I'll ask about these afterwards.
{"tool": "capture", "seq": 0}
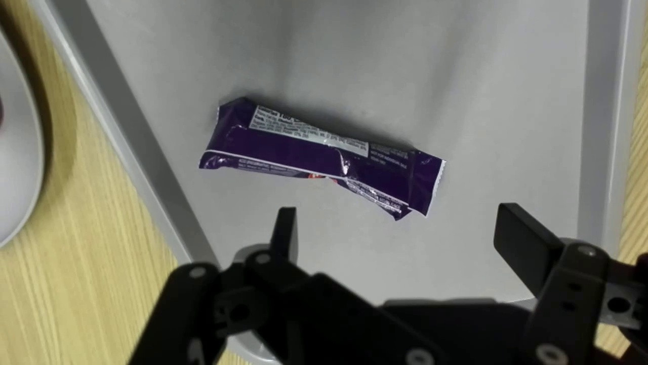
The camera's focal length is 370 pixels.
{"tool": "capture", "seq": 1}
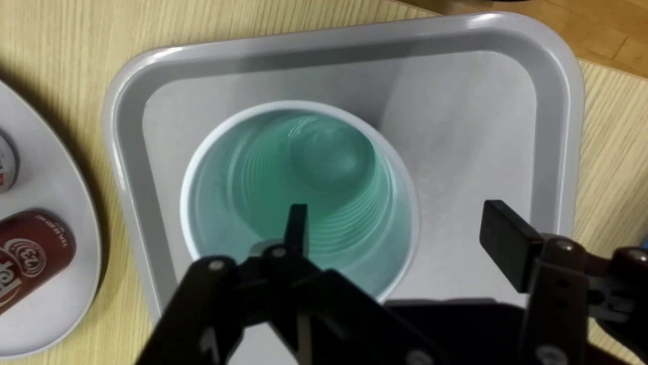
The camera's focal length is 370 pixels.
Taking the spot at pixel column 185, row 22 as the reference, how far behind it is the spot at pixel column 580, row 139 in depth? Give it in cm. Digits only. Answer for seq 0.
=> 3.2
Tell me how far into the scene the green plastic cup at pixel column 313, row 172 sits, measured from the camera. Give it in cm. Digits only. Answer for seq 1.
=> 25.4
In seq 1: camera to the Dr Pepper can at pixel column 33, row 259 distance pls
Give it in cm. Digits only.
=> 25.9
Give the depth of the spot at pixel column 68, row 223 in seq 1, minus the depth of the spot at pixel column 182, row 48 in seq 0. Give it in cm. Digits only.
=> 8.0
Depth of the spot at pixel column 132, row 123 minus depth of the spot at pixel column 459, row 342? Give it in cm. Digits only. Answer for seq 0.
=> 14.6
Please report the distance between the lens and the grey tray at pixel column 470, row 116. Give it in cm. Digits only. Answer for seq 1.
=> 23.7
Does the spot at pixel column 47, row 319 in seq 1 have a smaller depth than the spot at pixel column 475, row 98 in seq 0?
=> nope
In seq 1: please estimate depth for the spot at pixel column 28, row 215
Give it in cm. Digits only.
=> 28.1
